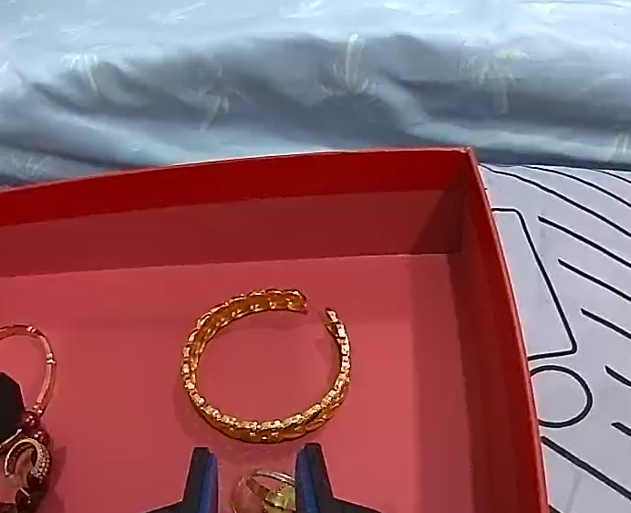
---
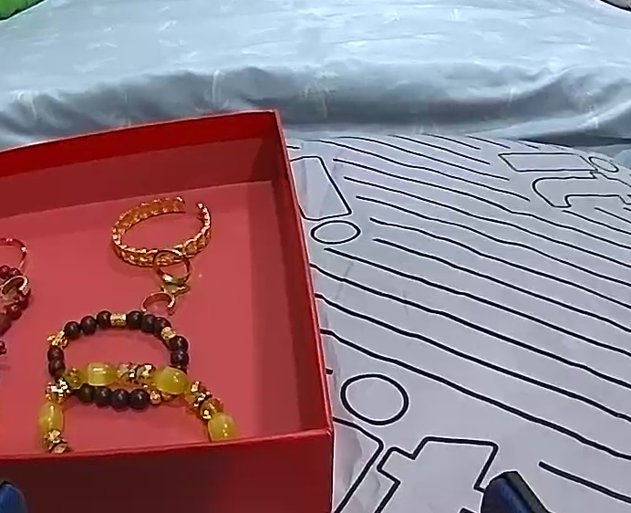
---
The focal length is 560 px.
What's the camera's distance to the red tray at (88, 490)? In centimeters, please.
I'd say 14.2 cm.

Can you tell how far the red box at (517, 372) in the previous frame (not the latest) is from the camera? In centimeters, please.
12.4 cm.

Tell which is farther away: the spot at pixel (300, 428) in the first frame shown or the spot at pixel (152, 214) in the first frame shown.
It's the spot at pixel (152, 214) in the first frame shown.

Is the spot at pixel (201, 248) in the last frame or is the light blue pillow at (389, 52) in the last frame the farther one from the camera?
The light blue pillow at (389, 52) in the last frame.

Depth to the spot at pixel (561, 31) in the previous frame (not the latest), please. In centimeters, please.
Roughly 31.2 cm from the viewpoint.

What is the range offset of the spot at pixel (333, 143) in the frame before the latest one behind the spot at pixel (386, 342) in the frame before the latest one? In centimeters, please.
Depth difference is 16.5 cm.

